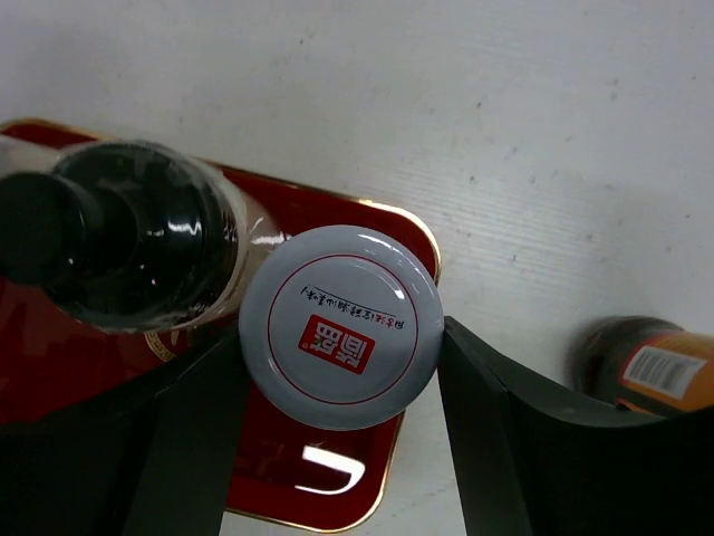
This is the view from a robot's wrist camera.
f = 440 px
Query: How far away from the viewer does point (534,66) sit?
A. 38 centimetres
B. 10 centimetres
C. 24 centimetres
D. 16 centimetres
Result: C.
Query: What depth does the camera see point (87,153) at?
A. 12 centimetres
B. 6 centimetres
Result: A.
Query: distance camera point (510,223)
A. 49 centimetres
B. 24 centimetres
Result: B.
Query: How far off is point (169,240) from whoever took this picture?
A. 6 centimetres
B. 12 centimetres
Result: B.
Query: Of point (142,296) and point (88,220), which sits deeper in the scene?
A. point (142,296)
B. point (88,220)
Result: A.
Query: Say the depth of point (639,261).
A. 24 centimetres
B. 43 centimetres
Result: A.
